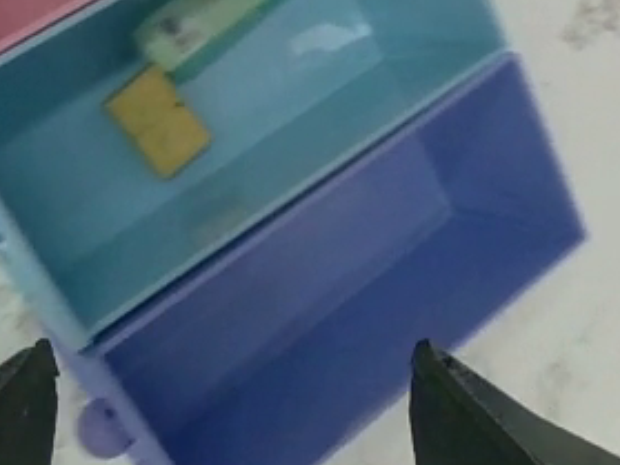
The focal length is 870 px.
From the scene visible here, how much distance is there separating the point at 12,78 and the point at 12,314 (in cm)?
7.8

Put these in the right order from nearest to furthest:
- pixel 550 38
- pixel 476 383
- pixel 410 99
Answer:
pixel 476 383
pixel 410 99
pixel 550 38

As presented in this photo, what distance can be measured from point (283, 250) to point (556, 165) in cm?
10.1

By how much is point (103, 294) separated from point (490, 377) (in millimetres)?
201

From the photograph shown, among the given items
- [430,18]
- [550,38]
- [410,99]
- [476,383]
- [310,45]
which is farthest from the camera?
[550,38]

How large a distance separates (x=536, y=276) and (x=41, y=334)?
0.17m

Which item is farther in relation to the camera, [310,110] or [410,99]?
[310,110]

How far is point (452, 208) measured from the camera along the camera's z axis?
361 mm

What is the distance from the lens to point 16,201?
280mm

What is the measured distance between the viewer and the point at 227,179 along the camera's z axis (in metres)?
0.31

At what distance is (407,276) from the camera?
1.103ft

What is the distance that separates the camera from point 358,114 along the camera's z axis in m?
0.30

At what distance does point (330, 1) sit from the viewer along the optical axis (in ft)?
1.08

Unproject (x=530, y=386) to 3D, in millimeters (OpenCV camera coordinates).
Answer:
(98, 69, 397)

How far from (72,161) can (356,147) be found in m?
0.10

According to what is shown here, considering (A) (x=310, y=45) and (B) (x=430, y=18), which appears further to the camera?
(A) (x=310, y=45)

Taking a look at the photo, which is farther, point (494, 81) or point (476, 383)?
point (494, 81)

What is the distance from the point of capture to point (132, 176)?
0.977ft

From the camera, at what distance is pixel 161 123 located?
0.943ft

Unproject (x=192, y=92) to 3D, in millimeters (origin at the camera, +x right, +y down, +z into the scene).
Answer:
(-42, -49, 306)

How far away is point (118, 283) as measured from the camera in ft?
0.81

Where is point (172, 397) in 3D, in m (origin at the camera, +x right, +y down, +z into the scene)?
(-0.050, 0.059, 0.311)
